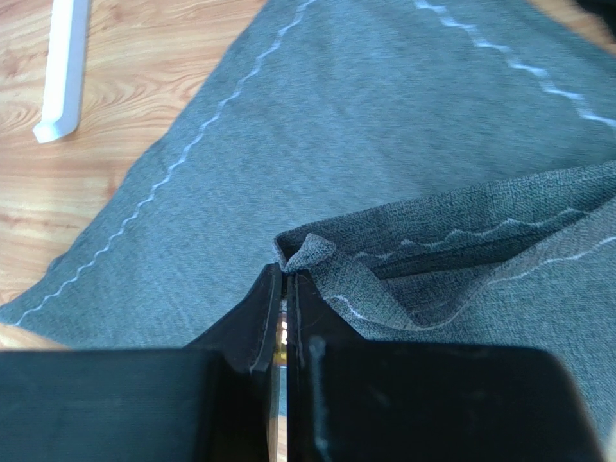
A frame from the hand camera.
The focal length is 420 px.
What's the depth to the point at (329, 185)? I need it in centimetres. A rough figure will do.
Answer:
Maybe 27 centimetres.
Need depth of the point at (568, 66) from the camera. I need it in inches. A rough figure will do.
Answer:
About 9 inches.
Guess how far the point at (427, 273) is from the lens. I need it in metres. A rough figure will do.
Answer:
About 0.21 metres.
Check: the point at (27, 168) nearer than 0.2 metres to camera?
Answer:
No
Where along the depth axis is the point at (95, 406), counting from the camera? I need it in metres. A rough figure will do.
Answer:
The point at (95, 406) sits about 0.03 metres away.
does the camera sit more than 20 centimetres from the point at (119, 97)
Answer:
Yes
